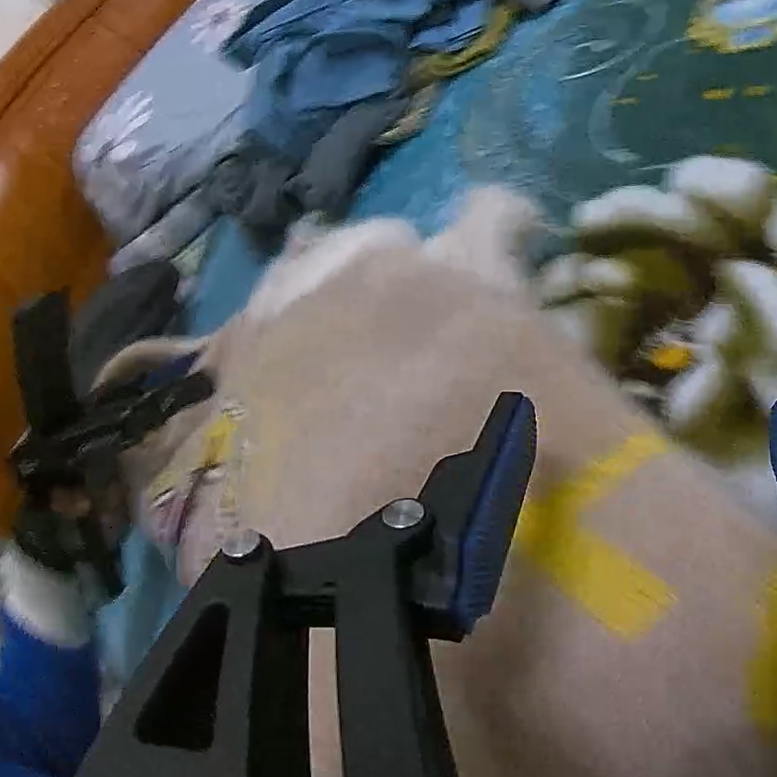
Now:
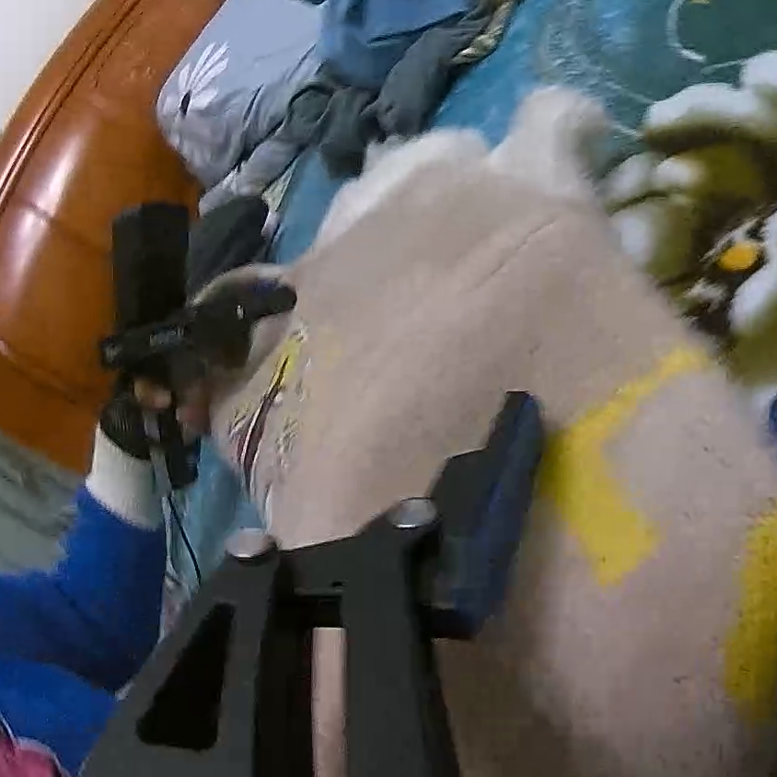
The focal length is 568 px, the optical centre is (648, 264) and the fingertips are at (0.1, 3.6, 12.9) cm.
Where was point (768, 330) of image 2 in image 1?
[702, 425]
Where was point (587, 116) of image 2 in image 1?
[521, 215]
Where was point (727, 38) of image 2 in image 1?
[656, 139]
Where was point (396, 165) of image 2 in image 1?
[329, 255]
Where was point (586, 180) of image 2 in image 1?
[520, 277]
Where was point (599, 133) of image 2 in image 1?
[532, 232]
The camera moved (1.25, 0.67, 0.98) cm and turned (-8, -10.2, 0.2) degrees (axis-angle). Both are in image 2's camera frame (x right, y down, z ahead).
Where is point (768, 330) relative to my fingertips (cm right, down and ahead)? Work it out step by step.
Match in image 1: (702, 425)
Lens distortion: small
Corrected for the turn = (702, 425) rotated by (8, 10.2, -0.2) degrees = (804, 345)
Parallax in x = 804 − 768 = 36 px
Pixels from centre = 804 − 648 = 156 px
Depth = (focal length × move right − pixels from centre × move ahead) ÷ parallax = (568 × 1.25 − 156 × 0.98) ÷ 36 = (710 − 152.88) ÷ 36 = 557.12 ÷ 36 = 15.5 cm
Right of the camera ≈ 3.4 cm
Down from the camera ≈ 1.9 cm
Offset = (right, down, depth) − fingertips = (3.4, 1.9, 15.5) − (0.1, 3.6, 12.9) = (3.3, -1.7, 2.6) cm
Between the fingers? no
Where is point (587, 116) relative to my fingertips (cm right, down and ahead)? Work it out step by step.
Match in image 1: (521, 215)
Lens distortion: small
Corrected for the turn = (521, 215) rotated by (8, 10.2, -0.2) degrees = (622, 136)
Parallax in x = 622 − 587 = 35 px
Pixels from centre = 622 − 648 = -26 px
Depth = (focal length × move right − pixels from centre × move ahead) ÷ parallax = (568 × 1.25 − (-26) × 0.98) ÷ 35 = (710 − (-25.48)) ÷ 35 = 735.48 ÷ 35 = 21.0 cm
Right of the camera = (x − centre x) × depth ÷ focal length = (587 − 648) × 21.0 ÷ 568 = -2.3 cm
Down from the camera = (y − centre y) × depth ÷ focal length = (116 − 264) × 21.0 ÷ 568 = -5.5 cm
Offset = (right, down, depth) − fingertips = (-2.3, -5.5, 21.0) − (0.1, 3.6, 12.9) = (-2.4, -9.1, 8.1) cm
Between the fingers? no
